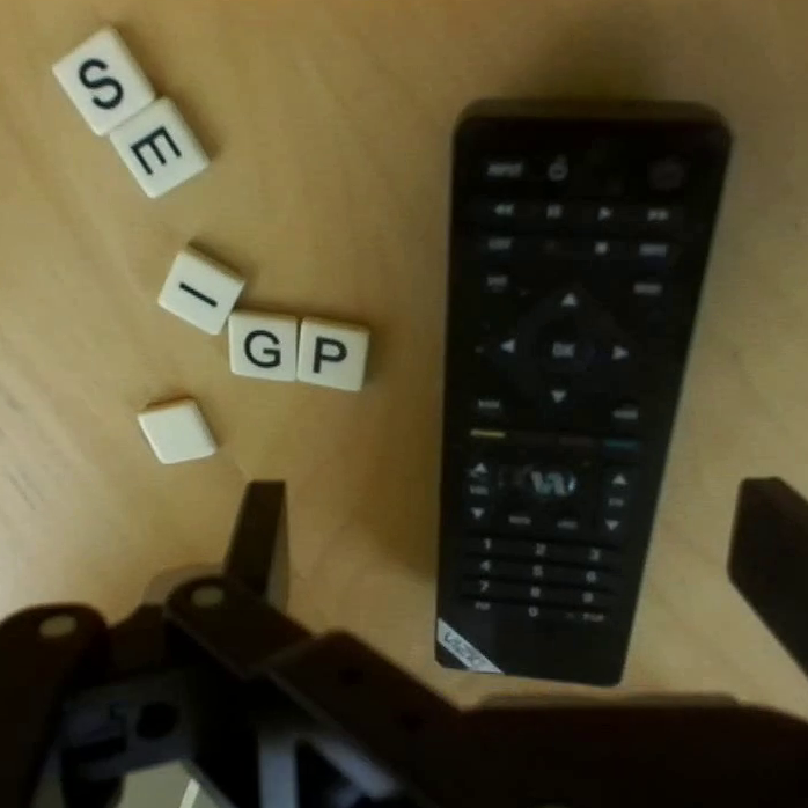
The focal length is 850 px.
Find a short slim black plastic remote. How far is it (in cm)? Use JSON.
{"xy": [585, 177], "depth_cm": 16.7}
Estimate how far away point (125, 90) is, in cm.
20.1
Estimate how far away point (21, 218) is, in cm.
22.9
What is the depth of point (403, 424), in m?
0.240
